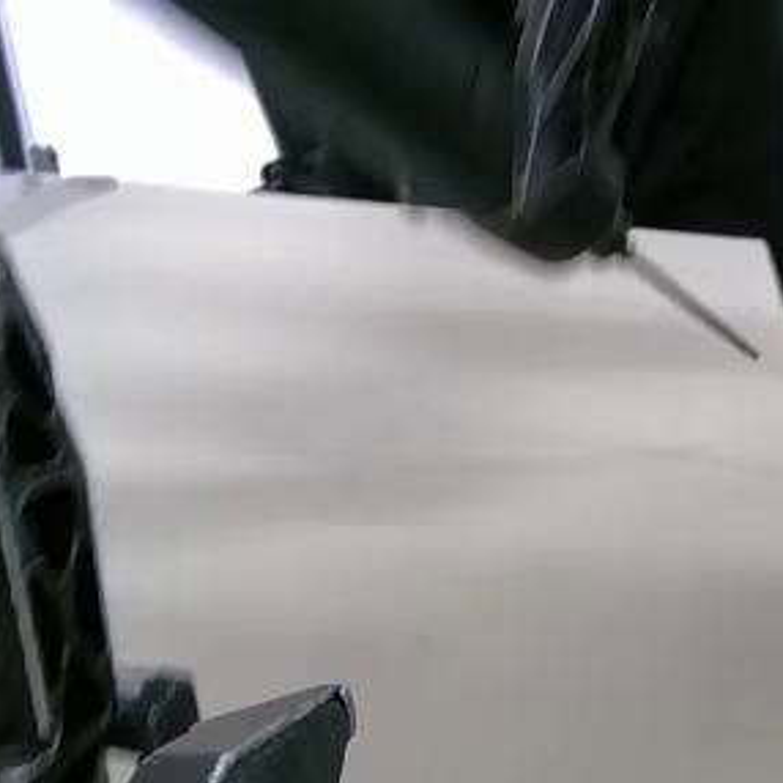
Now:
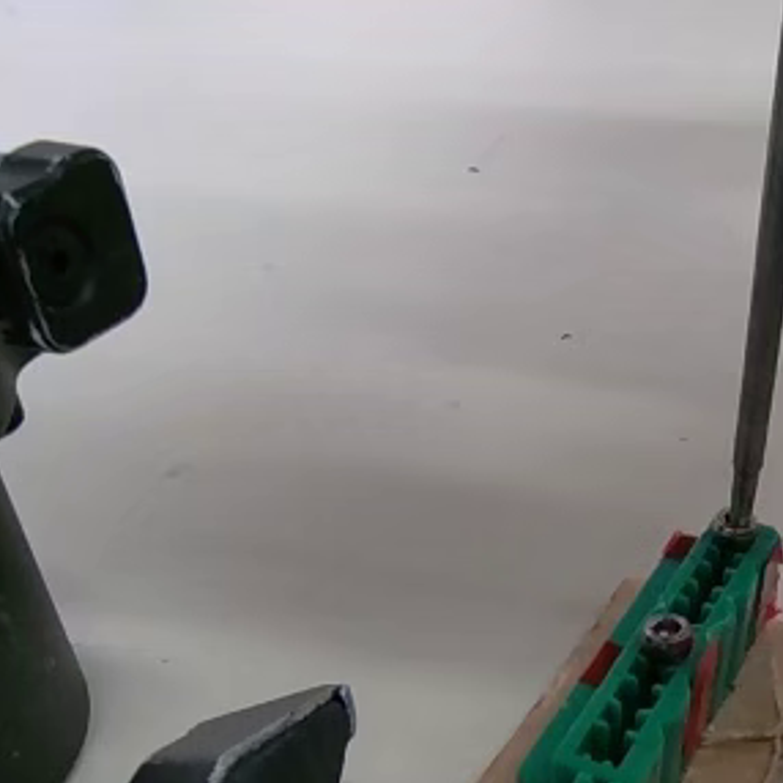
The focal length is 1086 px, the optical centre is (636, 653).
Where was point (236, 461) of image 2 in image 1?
hidden
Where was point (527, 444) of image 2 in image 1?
[395, 734]
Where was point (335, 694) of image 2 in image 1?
on the gripper
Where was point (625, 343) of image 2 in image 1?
[462, 647]
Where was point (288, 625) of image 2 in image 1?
out of view
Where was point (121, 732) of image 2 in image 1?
out of view
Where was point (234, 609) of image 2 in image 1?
out of view
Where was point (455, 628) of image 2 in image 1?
out of view
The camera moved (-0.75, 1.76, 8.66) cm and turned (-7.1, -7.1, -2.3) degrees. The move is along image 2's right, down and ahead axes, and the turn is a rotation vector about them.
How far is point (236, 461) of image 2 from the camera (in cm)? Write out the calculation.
Same point in image 1: hidden, so can't triangulate
Depth ≈ 15.8 cm
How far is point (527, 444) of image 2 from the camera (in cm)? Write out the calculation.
Same point in image 1: (395, 734)
Lens distortion: small
Without the rotation = (395, 734) rotated by (7.1, 7.1, 2.3) degrees = (533, 592)
Parallax in y = 592 - 444 = 148 px
Pixels from centre = 592 - 653 = -61 px
Depth = (focal length · move down - pixels from centre · move ahead) / parallax = (1086 · 1.76 - (-61) · 8.66) / 148 = (1911.36 - (-528.26)) / 148 = 2439.62 / 148 = 16.5 cm
